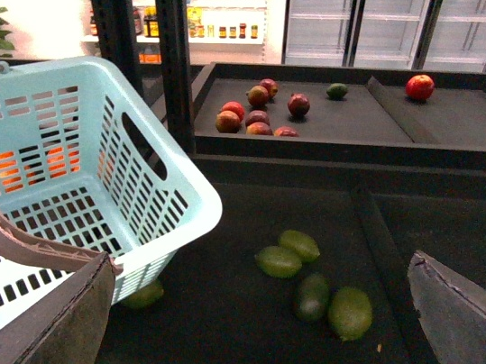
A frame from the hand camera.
Measured sideways from the fingers, the position of the basket at (116, 141) is 5.9 inches to the left.
In the pointing direction, the distance still to close between the jaws and the basket at (116, 141) is 14.0 inches.
